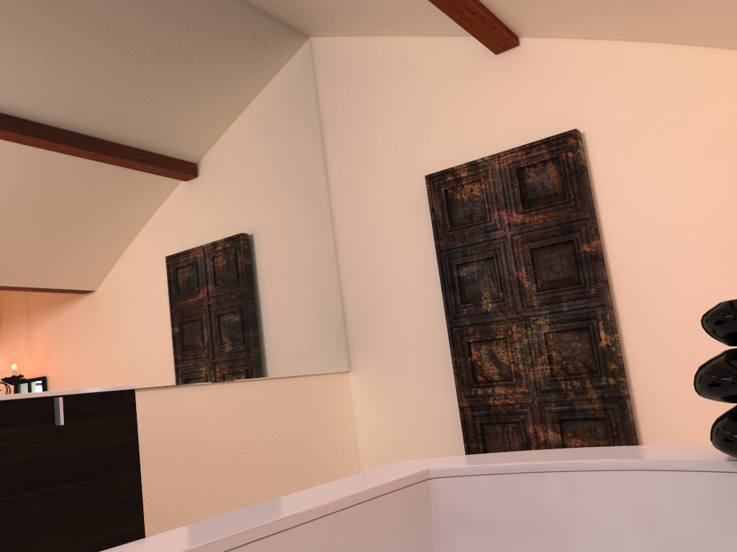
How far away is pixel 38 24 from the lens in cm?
202

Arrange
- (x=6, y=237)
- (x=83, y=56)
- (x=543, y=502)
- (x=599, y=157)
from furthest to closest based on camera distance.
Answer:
(x=599, y=157) → (x=83, y=56) → (x=6, y=237) → (x=543, y=502)

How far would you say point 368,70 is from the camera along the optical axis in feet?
9.79

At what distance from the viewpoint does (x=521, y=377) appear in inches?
93.7

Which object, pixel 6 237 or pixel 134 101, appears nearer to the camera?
pixel 6 237

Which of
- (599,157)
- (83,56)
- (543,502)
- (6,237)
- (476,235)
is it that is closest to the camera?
(543,502)

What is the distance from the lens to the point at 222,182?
2.51 m

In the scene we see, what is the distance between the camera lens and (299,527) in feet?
2.54

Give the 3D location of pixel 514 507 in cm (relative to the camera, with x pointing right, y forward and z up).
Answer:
(22, 96, -31)

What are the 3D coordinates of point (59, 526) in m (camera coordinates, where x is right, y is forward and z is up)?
(-0.69, 1.42, -0.50)

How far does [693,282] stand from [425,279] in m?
1.03

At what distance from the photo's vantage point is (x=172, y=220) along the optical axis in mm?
2270

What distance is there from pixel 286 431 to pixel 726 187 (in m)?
1.80

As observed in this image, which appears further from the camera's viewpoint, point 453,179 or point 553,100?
point 453,179

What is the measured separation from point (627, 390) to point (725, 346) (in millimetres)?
334

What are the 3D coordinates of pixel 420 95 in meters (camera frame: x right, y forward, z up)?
(0.23, 2.80, 0.91)

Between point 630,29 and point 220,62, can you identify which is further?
point 220,62

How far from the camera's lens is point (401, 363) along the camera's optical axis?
277 cm

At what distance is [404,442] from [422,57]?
1693 millimetres

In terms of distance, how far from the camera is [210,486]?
7.28 ft

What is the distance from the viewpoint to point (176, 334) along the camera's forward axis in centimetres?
219

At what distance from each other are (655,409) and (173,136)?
1964 millimetres

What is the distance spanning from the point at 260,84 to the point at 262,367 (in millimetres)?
1269
